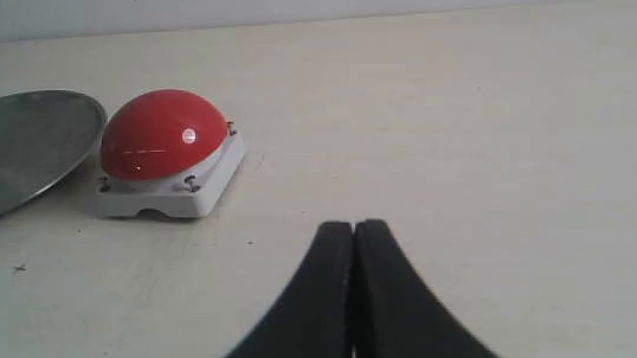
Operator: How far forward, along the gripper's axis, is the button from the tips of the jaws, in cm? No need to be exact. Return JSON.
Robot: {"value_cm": 27}
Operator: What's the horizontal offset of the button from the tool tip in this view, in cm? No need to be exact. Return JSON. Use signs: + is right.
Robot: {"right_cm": -13}
